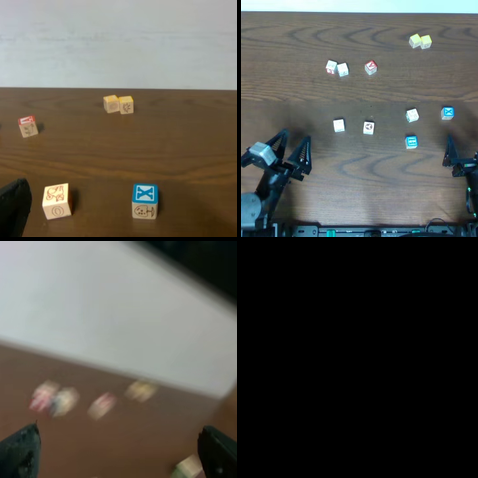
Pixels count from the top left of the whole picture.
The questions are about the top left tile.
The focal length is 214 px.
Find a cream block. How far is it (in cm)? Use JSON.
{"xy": [56, 201], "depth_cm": 25.6}
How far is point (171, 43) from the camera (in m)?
0.533
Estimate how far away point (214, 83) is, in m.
0.576
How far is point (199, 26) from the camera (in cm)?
50.8
